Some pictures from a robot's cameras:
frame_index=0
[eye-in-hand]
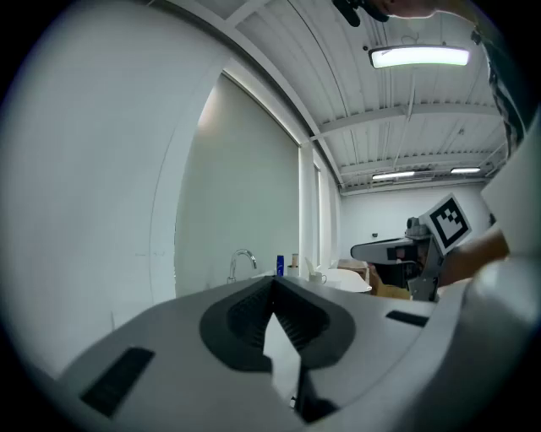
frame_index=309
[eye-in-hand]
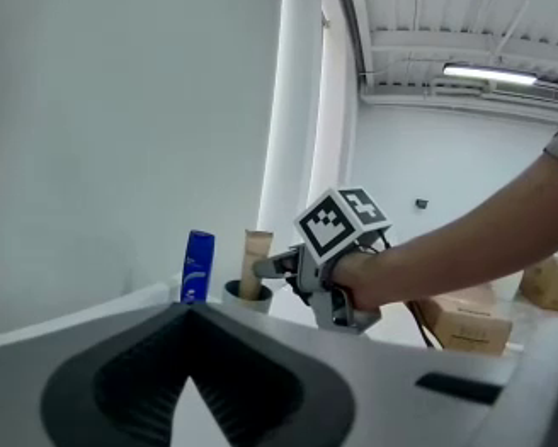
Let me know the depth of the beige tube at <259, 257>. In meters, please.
approx. 0.43 meters
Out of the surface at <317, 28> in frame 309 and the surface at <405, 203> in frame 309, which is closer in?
the surface at <317, 28> in frame 309
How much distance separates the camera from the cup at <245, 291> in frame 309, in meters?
approx. 0.42 meters
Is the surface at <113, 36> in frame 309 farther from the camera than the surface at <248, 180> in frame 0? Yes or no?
no
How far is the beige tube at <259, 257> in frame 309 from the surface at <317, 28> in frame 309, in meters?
approx. 1.38 meters
